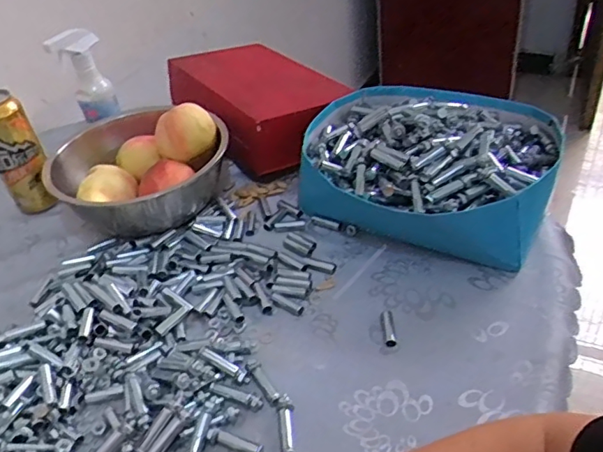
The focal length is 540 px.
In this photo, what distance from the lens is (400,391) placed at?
1.624ft

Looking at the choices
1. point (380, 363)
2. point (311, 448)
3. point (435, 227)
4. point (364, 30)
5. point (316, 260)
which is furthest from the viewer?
point (364, 30)

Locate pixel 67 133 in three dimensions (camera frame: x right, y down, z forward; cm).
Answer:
(-41.9, -16.5, 96.4)

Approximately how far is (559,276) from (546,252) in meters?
0.04

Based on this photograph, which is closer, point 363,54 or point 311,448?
point 311,448

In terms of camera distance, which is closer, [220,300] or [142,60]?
[220,300]

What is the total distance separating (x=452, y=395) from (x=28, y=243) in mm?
563

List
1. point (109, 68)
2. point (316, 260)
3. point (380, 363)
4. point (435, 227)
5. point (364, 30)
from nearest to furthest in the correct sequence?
point (380, 363) < point (435, 227) < point (316, 260) < point (109, 68) < point (364, 30)

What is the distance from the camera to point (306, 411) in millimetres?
485

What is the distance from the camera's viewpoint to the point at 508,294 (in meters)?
0.57

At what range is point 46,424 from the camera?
19.35 inches

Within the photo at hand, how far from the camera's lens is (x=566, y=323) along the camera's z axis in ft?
1.75

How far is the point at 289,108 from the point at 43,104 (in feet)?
1.72

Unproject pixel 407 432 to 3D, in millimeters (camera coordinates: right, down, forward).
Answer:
(91, 177, 463)

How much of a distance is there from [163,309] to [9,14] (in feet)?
2.18

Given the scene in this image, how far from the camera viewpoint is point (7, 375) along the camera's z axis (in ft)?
1.67

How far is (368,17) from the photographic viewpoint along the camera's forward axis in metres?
2.17

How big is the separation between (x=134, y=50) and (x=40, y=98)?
0.946 feet

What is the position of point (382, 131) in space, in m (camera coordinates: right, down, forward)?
(0.099, -0.116, 0.659)

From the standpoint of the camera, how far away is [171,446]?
0.47 meters

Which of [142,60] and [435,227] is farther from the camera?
[142,60]

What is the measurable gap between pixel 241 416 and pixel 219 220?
11.48 inches

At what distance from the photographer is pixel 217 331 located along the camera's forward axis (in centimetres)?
56.9
